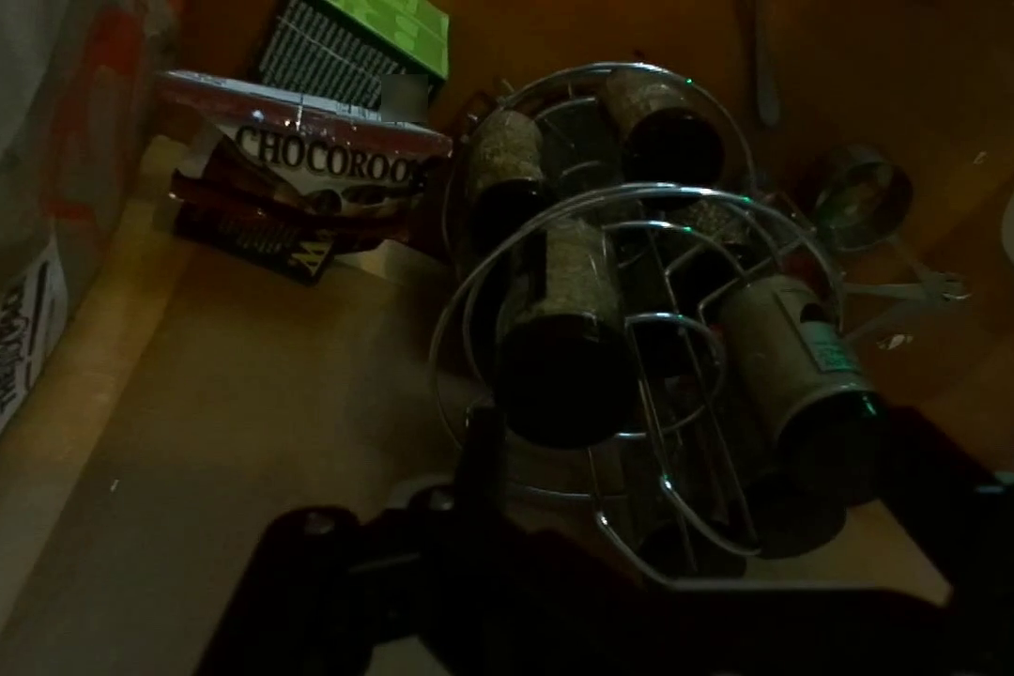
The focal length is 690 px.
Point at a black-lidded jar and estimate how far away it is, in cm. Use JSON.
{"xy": [565, 383], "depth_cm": 21.3}
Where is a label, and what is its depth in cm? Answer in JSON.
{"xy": [10, 334], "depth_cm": 19.4}
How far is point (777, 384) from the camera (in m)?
0.259
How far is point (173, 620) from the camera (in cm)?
22.6
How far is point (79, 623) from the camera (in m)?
0.211
